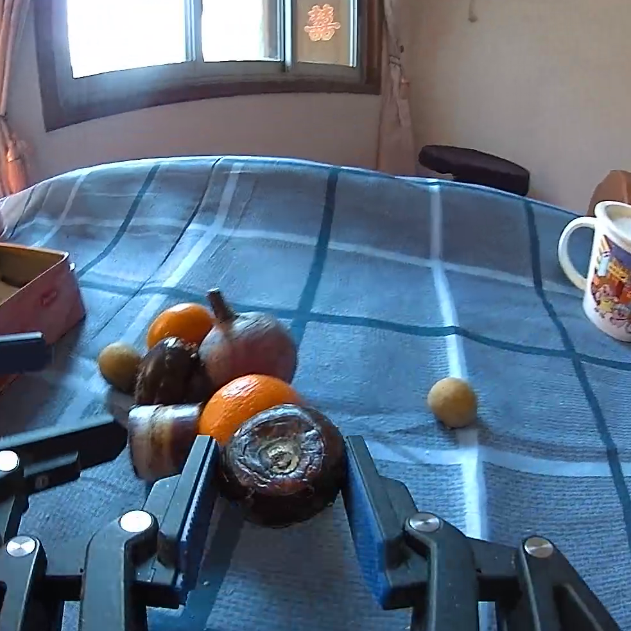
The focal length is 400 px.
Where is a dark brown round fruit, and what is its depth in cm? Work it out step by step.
Pixel: (284, 462)
Endpoints: (243, 507), (329, 421)
Span in the image = √((329 - 243)² + (507 - 421)²) = 122 px
Actual span ≈ 3.4 cm
Distance from the camera = focal length · actual span / span in the image = 400 · 3.4 / 122 = 11.1 cm
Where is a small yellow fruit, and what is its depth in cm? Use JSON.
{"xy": [451, 398], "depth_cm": 18.2}
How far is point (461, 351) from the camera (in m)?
0.231
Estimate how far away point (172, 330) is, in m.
0.214
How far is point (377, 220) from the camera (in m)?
0.349
